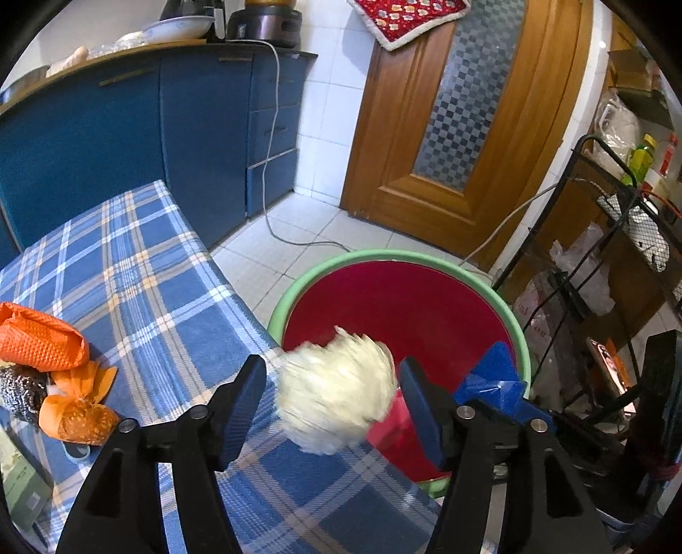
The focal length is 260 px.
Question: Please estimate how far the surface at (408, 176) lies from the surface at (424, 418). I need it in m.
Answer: Approximately 1.15m.

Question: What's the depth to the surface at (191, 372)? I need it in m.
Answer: The surface at (191, 372) sits about 0.14m away.

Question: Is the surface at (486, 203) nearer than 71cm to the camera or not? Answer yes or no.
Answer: No

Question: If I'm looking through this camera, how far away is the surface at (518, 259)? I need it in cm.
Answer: The camera is 50cm from the surface at (518, 259).

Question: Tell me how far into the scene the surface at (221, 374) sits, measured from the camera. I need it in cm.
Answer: The camera is 14cm from the surface at (221, 374).

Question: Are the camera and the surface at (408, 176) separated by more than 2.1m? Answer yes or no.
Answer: No

